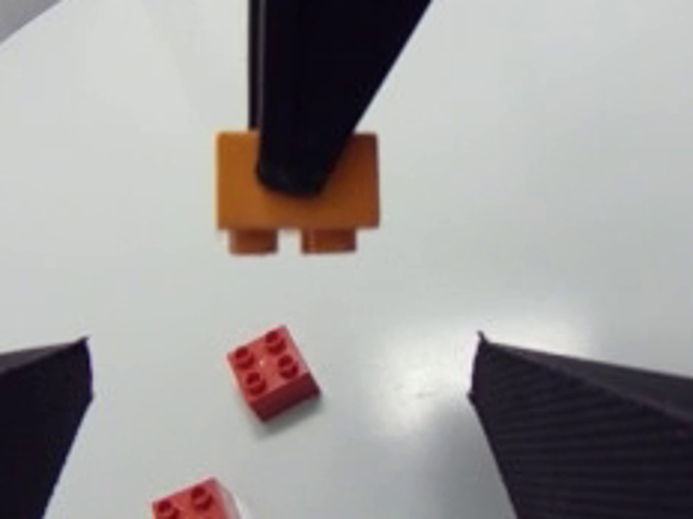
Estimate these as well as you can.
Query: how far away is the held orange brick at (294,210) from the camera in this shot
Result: Approx. 0.128 meters
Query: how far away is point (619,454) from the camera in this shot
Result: Approx. 0.073 meters
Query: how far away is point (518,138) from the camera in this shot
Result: Approx. 0.383 meters
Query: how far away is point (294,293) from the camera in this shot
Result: Approx. 0.352 meters
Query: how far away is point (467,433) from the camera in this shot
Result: Approx. 0.279 meters
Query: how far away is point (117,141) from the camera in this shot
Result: Approx. 0.492 meters
